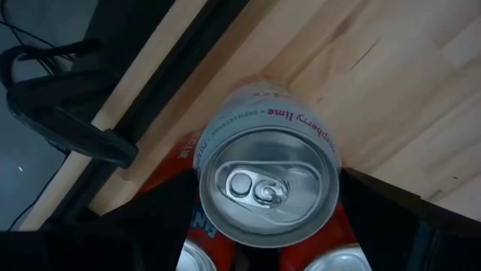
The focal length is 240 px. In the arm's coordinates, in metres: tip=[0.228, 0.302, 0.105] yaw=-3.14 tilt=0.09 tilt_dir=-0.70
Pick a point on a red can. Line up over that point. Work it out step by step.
Red can: pixel (207, 240)
Going straight down, the gripper lands at: (264, 180)
Offset right in the picture ≈ -0.025 m
Offset up in the picture ≈ -0.025 m
Picture right, in the arm's axes = (cos(yaw), sin(yaw)) = (cos(-3.14), sin(-3.14)) = (-1.000, -0.002)
Picture up, in the arm's axes = (-sin(yaw), cos(yaw)) = (0.002, -1.000)
Move = offset right × picture right + offset up × picture up = -0.025 × (-1.000, -0.002) + (-0.025) × (0.002, -1.000) = (0.025, 0.025) m
Target = tip + move = (0.228, 0.302) + (0.025, 0.025) = (0.253, 0.327) m
Distance to move = √(0.025² + 0.025²) = 0.035 m
Lined up before the move (within 0.02 m)? 0.035 ≥ 0.02, so no
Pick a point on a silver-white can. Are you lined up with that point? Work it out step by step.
Silver-white can: pixel (267, 160)
Going straight down, the gripper lands at: (264, 180)
Offset right in the picture ≈ 0.001 m
Offset up in the picture ≈ 0.016 m
Picture right, in the arm's axes = (cos(yaw), sin(yaw)) = (cos(-3.14), sin(-3.14)) = (-1.000, -0.002)
Picture up, in the arm's axes = (-sin(yaw), cos(yaw)) = (0.002, -1.000)
Move = offset right × picture right + offset up × picture up = 0.001 × (-1.000, -0.002) + 0.016 × (0.002, -1.000) = (-0.001, -0.016) m
Target = tip + move = (0.228, 0.302) + (-0.001, -0.016) = (0.227, 0.286) m
Distance to move = √((-0.001)² + (-0.016)²) = 0.016 m
Lined up (within 0.02 m)? 0.016 < 0.02, so yes
